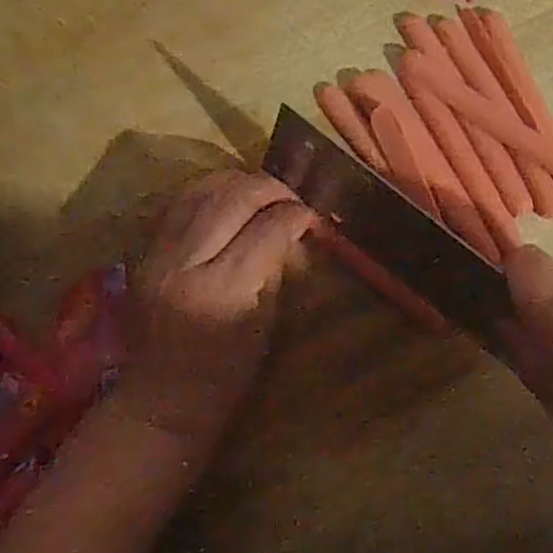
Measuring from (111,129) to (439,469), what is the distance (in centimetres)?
25.1

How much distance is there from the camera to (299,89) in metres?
0.36

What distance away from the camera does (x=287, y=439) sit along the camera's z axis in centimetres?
34.6

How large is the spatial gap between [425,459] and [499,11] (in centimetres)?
25.0

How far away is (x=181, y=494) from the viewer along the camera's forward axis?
0.34 m

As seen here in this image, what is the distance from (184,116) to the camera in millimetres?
359

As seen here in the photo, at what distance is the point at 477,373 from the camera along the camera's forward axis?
335mm

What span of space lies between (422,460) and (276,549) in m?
0.08

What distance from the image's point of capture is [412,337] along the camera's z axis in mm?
346

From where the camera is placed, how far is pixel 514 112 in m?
0.34

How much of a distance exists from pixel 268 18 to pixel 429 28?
0.306ft

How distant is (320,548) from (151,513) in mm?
83

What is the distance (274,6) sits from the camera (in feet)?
1.17

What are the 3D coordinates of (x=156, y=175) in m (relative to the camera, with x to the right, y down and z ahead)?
(-0.066, -0.057, 0.364)

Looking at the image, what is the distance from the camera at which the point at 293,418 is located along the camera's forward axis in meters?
0.35

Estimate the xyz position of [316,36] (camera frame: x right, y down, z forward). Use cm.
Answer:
(2.2, -13.8, 35.5)

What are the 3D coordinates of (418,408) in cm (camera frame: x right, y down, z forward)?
(7.5, 6.8, 34.2)

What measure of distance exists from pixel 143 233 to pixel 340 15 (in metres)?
0.17
